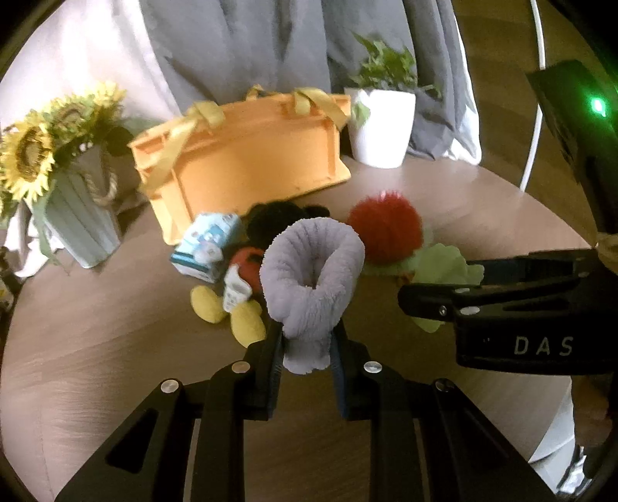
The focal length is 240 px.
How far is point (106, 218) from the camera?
25.5 centimetres

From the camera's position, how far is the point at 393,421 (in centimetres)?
5.0

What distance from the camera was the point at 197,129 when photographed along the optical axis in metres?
0.198

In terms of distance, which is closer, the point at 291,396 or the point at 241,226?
the point at 291,396

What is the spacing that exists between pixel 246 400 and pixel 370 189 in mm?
350

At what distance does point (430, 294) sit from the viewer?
4.26 inches

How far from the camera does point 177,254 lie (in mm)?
217

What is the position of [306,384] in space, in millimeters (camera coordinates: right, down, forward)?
(0, 85, 151)

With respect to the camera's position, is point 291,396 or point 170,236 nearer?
point 291,396

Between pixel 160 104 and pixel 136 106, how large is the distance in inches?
1.87

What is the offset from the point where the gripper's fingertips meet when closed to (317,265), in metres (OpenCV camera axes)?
(0.007, -0.032, 0.010)

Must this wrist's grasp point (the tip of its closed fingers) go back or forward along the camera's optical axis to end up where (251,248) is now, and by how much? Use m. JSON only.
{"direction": "forward", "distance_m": 0.059}

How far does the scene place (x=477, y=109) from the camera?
0.394 meters

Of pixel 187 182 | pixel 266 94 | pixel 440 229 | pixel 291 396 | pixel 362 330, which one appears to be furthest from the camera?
pixel 266 94

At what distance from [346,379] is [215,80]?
0.485 metres

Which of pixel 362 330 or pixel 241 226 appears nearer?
pixel 362 330

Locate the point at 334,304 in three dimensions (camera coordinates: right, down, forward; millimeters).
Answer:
(12, 18, 99)

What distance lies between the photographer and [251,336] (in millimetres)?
163

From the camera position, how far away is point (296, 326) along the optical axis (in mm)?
100

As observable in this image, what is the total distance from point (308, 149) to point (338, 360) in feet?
0.952

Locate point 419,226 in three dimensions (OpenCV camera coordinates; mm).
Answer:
(105, -32, 201)

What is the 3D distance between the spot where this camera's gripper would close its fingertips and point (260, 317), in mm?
70

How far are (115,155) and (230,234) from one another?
330 mm

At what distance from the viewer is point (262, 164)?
0.277 meters

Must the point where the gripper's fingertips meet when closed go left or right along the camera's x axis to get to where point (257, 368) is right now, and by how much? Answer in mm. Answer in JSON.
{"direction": "left", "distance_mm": 17}

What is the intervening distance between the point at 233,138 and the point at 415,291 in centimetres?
23.8

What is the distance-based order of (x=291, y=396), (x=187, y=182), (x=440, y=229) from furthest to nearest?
(x=440, y=229) > (x=187, y=182) > (x=291, y=396)
